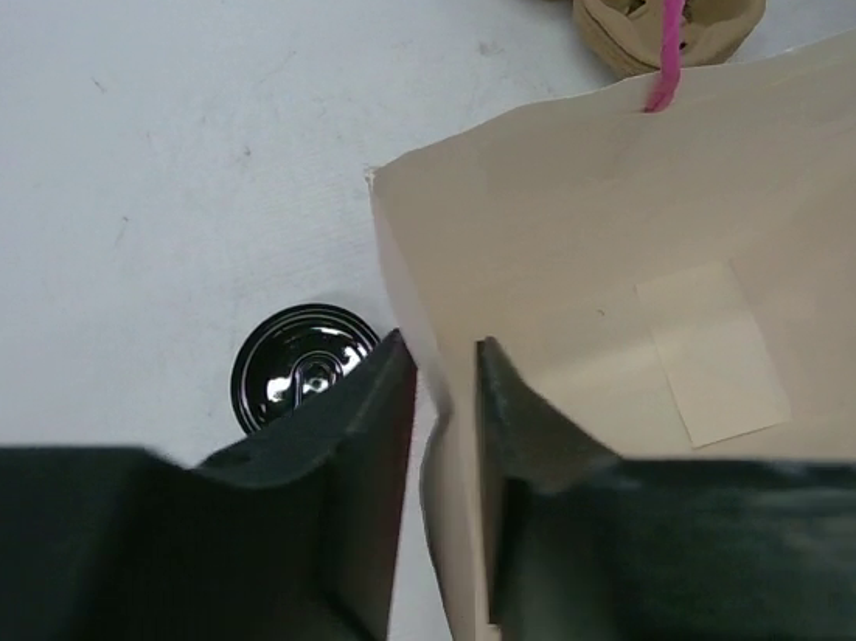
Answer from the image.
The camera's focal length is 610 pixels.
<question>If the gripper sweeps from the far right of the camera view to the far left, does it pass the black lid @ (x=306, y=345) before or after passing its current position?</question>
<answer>after</answer>
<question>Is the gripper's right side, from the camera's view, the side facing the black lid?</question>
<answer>no</answer>
